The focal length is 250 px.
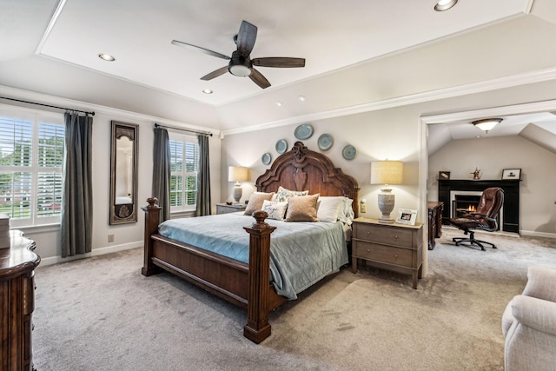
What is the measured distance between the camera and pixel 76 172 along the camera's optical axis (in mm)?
3754

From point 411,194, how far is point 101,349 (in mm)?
3741

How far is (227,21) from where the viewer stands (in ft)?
7.85

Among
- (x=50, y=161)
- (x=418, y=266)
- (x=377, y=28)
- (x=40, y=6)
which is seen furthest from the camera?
(x=50, y=161)

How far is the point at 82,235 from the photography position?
3.82 metres

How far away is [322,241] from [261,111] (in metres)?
2.90

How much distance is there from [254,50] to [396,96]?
2040 millimetres

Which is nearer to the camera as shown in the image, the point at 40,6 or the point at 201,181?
the point at 40,6

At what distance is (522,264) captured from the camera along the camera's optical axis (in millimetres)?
3896

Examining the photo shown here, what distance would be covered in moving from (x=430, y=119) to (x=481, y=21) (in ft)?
3.85

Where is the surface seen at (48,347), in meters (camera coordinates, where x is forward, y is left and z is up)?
(1.86, 1.73, -1.21)

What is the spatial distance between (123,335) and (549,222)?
856cm

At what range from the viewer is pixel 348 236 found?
3588 millimetres

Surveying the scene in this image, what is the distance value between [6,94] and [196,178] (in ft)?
9.96

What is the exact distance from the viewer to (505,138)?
6379mm

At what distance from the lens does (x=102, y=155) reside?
4109mm

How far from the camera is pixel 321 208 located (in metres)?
3.64

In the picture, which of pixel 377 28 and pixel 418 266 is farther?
pixel 418 266

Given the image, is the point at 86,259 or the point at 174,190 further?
the point at 174,190

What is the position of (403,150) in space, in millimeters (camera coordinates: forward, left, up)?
(3518, -1779, 492)

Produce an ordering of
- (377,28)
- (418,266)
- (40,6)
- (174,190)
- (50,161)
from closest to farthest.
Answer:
(40,6), (377,28), (418,266), (50,161), (174,190)

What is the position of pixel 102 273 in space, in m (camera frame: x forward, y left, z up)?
(3.30, 2.33, -1.17)

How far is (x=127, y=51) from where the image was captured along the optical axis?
299 cm
